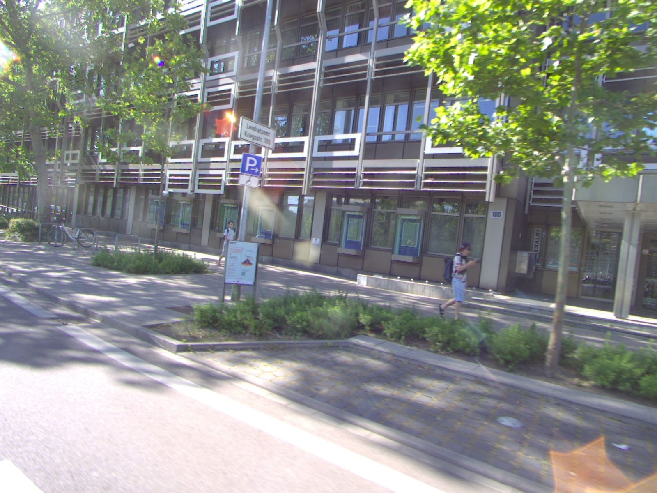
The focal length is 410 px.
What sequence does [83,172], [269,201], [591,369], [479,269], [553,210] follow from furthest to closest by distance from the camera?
1. [83,172]
2. [269,201]
3. [553,210]
4. [479,269]
5. [591,369]

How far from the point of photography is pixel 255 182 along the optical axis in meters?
8.78

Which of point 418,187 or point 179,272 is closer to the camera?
point 179,272

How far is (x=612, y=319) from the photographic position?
935cm

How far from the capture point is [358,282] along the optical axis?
47.7 feet

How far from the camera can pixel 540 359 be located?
590cm

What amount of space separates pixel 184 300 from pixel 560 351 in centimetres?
690

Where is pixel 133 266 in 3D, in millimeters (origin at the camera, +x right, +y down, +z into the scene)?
(-5438, 528, 11705)

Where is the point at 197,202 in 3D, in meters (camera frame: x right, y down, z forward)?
(-7.22, -2.31, 22.98)

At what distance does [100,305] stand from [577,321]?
10.4 m

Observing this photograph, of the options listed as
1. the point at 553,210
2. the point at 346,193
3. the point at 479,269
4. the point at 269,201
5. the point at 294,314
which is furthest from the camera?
the point at 269,201

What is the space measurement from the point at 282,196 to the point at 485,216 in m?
9.56

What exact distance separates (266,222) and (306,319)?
13114mm

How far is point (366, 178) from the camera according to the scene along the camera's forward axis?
16410 millimetres

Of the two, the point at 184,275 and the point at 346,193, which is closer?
the point at 184,275

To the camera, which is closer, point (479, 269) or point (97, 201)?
point (479, 269)

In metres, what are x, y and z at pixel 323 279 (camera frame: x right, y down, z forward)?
(-0.16, 1.20, 15.08)

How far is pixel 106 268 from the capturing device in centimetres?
1269

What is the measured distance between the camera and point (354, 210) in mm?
16190

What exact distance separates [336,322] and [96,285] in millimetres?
5664

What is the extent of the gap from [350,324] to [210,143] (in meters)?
16.8

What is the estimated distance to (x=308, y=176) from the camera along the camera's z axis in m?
16.8

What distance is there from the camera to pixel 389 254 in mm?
15612
